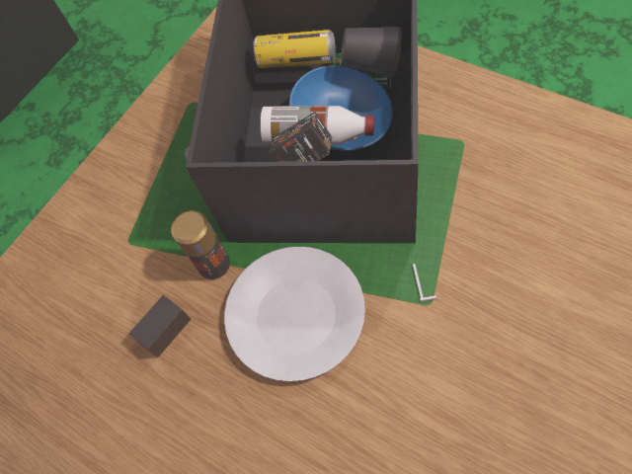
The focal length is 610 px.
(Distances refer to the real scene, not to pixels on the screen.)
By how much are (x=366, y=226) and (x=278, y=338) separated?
0.690ft

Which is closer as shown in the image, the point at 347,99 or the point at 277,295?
the point at 277,295

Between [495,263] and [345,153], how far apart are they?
1.014 ft

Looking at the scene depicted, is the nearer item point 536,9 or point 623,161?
point 623,161

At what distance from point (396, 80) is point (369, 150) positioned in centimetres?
15.7

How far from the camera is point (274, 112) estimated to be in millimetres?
918

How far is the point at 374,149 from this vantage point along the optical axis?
103.4cm

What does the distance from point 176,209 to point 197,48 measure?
0.364 metres

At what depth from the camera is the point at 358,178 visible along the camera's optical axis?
792 mm

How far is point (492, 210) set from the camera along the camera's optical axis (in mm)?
957

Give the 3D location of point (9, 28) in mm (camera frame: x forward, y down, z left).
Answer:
(1883, -643, 945)

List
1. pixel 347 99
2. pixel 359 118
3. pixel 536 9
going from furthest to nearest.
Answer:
pixel 536 9 → pixel 347 99 → pixel 359 118

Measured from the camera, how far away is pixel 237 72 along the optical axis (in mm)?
1019

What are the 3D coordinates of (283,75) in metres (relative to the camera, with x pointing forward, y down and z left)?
(1.135, -0.300, 0.060)

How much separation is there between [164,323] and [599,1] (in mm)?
1736

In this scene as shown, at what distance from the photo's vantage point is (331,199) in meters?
0.847

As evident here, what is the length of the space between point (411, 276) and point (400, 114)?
1.000ft

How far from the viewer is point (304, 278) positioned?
94.0 cm

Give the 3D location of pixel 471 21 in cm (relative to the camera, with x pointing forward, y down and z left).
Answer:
(194.3, -68.6, -49.4)

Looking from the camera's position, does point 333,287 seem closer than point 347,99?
Yes

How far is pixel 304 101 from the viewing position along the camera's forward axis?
3.367 feet

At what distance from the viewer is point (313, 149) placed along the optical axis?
0.852 m

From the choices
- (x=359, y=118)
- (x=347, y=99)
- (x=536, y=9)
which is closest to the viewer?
(x=359, y=118)
